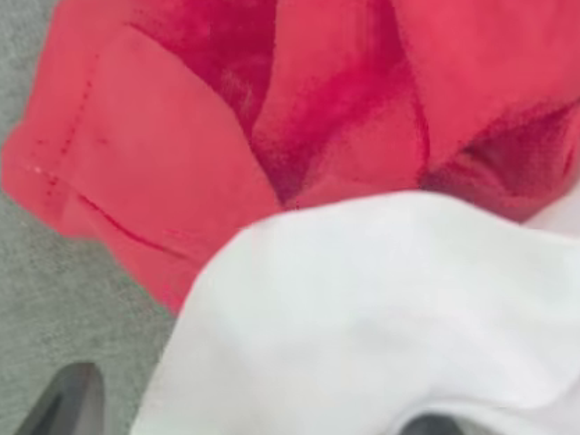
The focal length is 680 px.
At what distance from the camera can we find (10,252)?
15.3 centimetres

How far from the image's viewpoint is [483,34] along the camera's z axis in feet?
0.335

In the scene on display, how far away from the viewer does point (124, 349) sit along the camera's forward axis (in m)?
0.157

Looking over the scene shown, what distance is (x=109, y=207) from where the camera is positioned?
0.126m

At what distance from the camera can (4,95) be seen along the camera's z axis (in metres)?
0.153

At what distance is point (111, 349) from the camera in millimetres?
157

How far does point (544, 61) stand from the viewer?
102mm

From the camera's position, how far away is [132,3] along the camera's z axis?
133 millimetres

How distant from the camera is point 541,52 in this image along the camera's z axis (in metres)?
0.102
